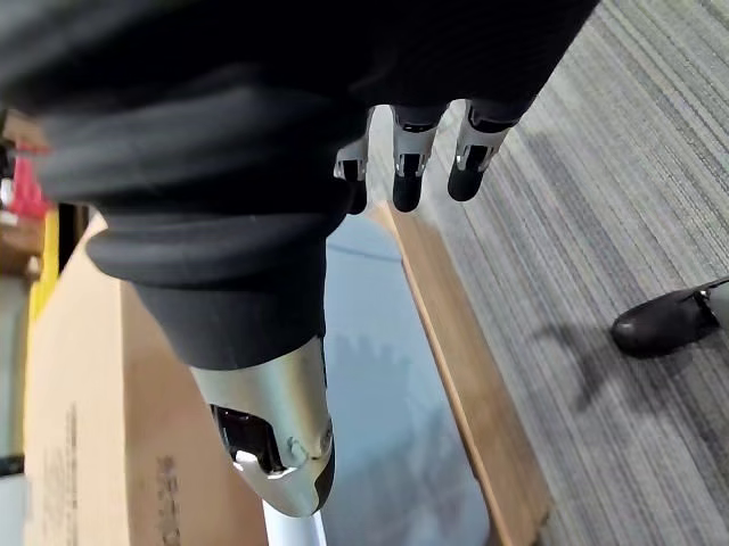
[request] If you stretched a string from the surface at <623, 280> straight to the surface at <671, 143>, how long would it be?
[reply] 21.2 cm
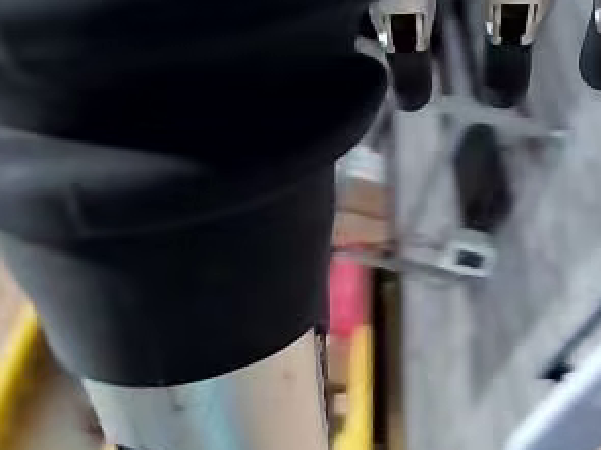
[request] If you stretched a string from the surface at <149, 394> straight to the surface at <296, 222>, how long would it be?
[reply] 2.4 cm
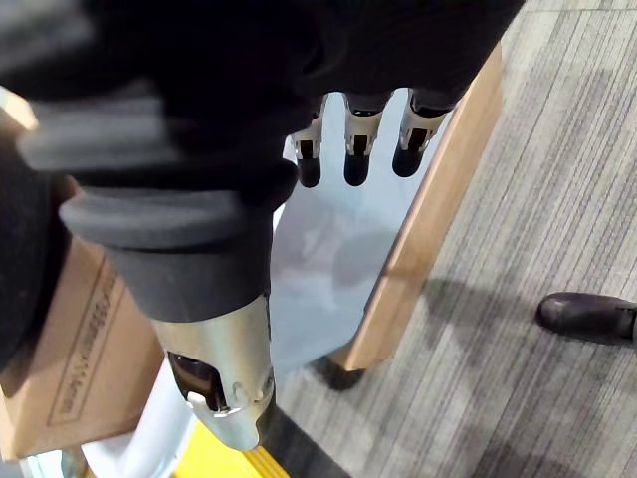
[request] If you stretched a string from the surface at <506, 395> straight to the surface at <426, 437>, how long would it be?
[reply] 16.3 cm
